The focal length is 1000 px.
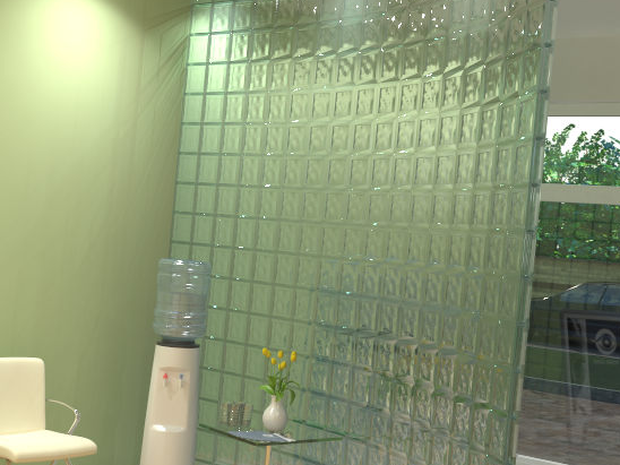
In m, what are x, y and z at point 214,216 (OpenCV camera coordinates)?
(-0.62, -0.10, 6.65)

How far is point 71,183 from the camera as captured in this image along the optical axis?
6.26m

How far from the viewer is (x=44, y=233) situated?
6.13 metres

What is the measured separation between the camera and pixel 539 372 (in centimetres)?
800

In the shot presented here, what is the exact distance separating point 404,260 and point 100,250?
2.14m

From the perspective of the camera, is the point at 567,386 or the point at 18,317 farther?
the point at 567,386

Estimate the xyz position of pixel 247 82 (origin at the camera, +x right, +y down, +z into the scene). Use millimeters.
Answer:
(-395, -961, 6527)

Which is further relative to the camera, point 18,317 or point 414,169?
point 18,317

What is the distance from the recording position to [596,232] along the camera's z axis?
7770 mm

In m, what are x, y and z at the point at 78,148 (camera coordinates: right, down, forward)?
(-1.40, -0.51, 6.28)

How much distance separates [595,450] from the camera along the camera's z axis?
7647 millimetres

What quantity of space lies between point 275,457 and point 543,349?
9.37 feet

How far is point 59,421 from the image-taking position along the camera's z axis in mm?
6288

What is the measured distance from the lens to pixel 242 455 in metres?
6.32

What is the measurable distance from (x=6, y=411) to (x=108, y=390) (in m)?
0.97

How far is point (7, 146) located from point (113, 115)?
0.79 m

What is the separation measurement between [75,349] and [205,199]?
4.14 ft

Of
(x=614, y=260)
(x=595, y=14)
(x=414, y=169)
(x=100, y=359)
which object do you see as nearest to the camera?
(x=414, y=169)

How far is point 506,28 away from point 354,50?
1.39 metres

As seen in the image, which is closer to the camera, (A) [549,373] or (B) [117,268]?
(B) [117,268]

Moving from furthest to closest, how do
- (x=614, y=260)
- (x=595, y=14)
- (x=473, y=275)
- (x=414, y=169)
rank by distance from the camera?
(x=614, y=260) > (x=595, y=14) > (x=414, y=169) > (x=473, y=275)

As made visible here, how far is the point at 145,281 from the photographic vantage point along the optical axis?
676cm

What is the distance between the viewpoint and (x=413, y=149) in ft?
17.5
